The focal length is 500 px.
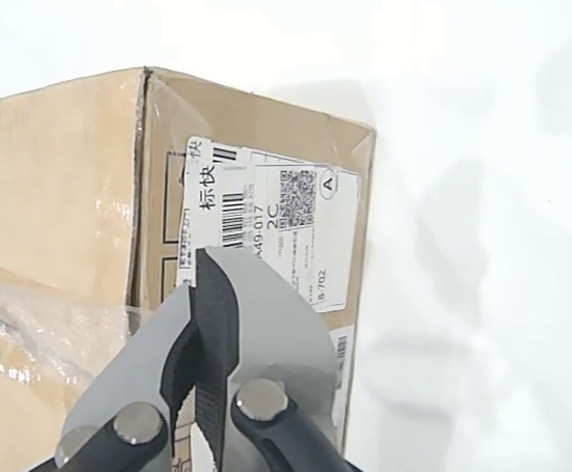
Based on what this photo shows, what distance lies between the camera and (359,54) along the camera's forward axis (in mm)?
298

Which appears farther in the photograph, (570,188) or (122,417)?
(570,188)

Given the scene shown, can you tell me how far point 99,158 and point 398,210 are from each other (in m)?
0.169

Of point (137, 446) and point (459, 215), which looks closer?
point (137, 446)

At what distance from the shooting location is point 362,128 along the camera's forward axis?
0.277m

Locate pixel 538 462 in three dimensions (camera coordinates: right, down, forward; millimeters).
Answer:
(121, 111, 250)

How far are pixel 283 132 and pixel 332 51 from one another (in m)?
0.110

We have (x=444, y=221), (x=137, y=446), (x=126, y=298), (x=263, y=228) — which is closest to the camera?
(x=137, y=446)

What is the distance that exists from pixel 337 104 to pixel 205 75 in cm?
11.6

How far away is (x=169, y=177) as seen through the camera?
0.583 feet

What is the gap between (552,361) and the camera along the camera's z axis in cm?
24.5

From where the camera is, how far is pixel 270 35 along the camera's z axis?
335 mm

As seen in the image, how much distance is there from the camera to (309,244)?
0.821ft

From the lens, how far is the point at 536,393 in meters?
0.249

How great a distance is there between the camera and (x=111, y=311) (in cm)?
17.8

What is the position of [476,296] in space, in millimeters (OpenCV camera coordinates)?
(95, 33, 265)

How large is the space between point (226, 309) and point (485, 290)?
196 millimetres

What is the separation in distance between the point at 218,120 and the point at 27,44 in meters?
0.456

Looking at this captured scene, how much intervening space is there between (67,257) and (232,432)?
0.475 ft

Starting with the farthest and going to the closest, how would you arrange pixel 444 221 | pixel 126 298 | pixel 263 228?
pixel 444 221 → pixel 263 228 → pixel 126 298

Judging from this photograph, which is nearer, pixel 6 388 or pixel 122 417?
pixel 122 417

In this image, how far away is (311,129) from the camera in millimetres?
239

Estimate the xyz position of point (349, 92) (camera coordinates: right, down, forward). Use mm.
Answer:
(36, -80, 302)
